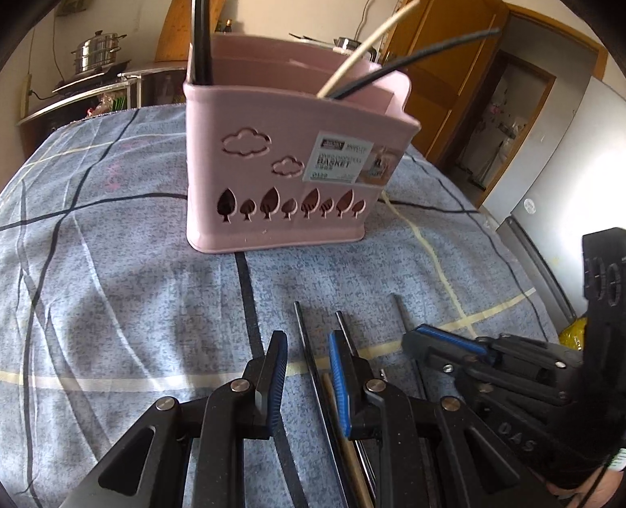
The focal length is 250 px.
Query: Report the depth value at the surface at <119, 183>. Use cm. Answer in a sentence.
Result: From the viewpoint of this photo, the surface at <119, 183> is 17.6 cm away.
Query: From this vantage point, how far off is the loose chopsticks at <314, 379> in cm? Answer in a sentence.
Result: The depth at the loose chopsticks at <314, 379> is 12.0 cm.
Query: how far the surface at <393, 143> from the loose chopsticks at <314, 379>
Use cm. Answer in a sentence.
Result: Measured in 3D, the distance from the surface at <393, 143> to the loose chopsticks at <314, 379> is 15.1 cm.
Query: Quick check: how far is the surface at <219, 118> from the surface at <119, 183> in cm? Answer in a sentence.
Result: Going straight from the surface at <219, 118> to the surface at <119, 183> covers 15.8 cm.
Query: Determine whether the surface at <204, 384> or the surface at <479, 258> is closer to the camera. Answer in a sentence.
Result: Of the surface at <204, 384> and the surface at <479, 258>, the one in front from the camera's view is the surface at <204, 384>.
Query: What's the distance to the surface at <393, 143> from the camera position in cm? Answer in a sentence.
Result: The surface at <393, 143> lies at roughly 14.5 cm from the camera.
Query: The surface at <466, 176> is how far from the surface at <432, 150> in cm? Answer in a sentence.
Result: The surface at <432, 150> and the surface at <466, 176> are 196.2 cm apart.
